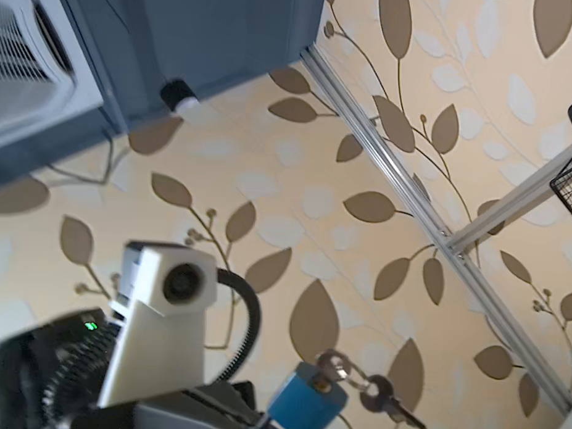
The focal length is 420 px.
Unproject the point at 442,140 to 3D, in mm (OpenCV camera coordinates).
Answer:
(299, -136, 763)

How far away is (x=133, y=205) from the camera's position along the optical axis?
2.863 feet

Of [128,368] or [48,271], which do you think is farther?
[48,271]

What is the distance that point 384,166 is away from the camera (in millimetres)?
940

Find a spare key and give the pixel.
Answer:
[392, 402]

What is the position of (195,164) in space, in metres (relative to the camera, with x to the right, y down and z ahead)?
(-0.158, -0.087, 0.915)

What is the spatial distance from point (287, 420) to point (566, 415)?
0.903 metres

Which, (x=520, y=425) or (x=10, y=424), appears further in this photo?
(x=520, y=425)

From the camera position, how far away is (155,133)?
3.063ft

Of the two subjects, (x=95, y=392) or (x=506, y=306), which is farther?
(x=506, y=306)

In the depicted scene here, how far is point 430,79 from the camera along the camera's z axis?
2.378 feet

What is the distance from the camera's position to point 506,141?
0.625m

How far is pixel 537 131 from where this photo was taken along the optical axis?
0.564 m

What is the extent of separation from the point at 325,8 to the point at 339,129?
0.750 ft

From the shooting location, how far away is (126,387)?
0.821 feet

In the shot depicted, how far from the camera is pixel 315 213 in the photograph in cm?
89.8

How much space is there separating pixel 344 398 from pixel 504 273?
0.740 metres

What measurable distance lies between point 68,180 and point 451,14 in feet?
2.301
